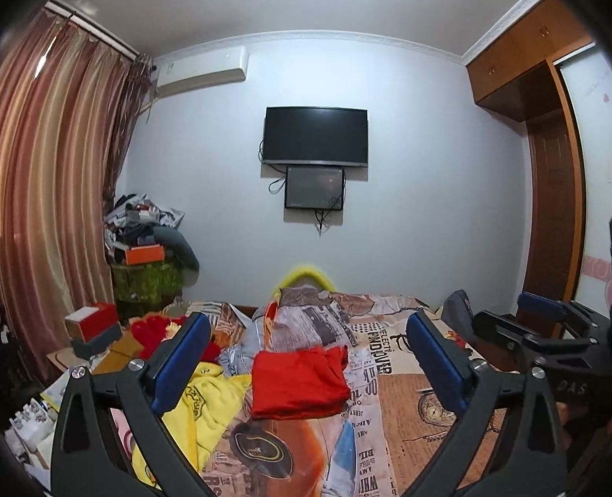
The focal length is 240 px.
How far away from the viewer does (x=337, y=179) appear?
5.065ft

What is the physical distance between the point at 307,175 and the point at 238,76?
102.3 centimetres

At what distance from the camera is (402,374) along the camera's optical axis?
20.61 inches

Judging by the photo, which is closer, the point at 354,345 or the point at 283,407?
the point at 283,407

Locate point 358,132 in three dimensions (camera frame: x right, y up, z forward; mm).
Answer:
(360, 805, 1489)

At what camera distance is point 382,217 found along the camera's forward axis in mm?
1641

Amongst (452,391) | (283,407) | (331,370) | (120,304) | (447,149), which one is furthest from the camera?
(447,149)

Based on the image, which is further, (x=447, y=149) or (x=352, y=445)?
(x=447, y=149)

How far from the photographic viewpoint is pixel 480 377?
0.062 meters

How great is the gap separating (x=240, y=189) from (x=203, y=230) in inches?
16.85

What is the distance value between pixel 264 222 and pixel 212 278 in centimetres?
61.4

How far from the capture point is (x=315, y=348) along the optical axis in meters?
0.650

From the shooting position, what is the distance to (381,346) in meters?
0.725

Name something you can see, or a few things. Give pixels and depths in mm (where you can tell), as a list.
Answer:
- red garment (300,381): 526 mm
- wooden wardrobe (549,237)
- yellow garment (202,401): 407 mm
- printed cover (409,397): 438 mm
- wall TV (314,136): 1504 mm
- cluttered green stand (148,275): 1302 mm

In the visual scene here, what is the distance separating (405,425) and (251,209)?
1582 mm

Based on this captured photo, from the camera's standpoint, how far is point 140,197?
150.7cm

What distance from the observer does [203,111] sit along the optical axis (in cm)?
156.7

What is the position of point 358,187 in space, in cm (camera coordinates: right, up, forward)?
(37.3, 42.7, 161.8)
